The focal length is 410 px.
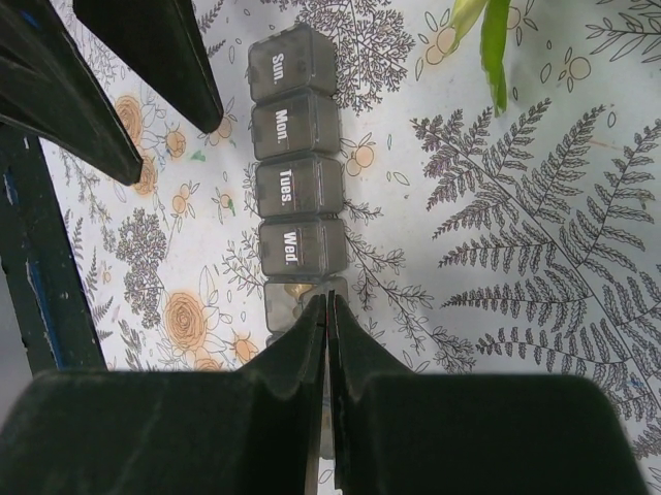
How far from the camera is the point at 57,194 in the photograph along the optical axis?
0.341m

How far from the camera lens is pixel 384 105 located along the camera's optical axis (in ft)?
0.608

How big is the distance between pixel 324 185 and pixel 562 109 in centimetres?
9.8

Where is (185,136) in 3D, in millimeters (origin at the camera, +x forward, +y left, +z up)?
(255, 92, 73)

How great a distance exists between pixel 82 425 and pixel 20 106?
145 mm

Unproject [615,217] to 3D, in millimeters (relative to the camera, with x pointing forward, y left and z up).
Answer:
(144, -102, 13)

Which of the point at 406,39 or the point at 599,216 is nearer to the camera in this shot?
the point at 599,216

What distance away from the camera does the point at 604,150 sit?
0.144 m

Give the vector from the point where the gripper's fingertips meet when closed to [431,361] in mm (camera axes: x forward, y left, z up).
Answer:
(34, -47, -30)

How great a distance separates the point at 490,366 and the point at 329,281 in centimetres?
7.8

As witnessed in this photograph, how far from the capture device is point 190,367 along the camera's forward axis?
0.883 feet

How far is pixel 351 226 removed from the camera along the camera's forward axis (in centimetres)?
19.9

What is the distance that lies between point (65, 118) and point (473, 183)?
150 mm

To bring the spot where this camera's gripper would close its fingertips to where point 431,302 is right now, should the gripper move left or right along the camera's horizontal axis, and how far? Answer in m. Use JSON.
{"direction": "right", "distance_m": 0.046}

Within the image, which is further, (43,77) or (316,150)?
(316,150)

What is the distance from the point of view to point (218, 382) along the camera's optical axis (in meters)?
0.039

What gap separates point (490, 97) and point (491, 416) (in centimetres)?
15.9

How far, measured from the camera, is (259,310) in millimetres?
234

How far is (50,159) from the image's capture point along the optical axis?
0.343m

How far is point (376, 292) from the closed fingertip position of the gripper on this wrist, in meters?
0.051

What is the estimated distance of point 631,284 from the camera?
0.143 meters

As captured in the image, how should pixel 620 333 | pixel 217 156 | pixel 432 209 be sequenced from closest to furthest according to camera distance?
pixel 620 333
pixel 432 209
pixel 217 156

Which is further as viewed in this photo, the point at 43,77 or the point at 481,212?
the point at 481,212

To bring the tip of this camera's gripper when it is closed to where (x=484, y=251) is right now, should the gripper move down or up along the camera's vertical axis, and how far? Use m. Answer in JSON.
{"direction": "up", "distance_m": 0.020}

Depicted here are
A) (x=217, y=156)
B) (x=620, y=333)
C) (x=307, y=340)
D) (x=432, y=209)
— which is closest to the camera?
(x=307, y=340)

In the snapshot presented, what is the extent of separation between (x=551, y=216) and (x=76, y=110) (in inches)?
6.61

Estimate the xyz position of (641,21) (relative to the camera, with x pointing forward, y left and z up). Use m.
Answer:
(0.136, -0.105, 0.078)
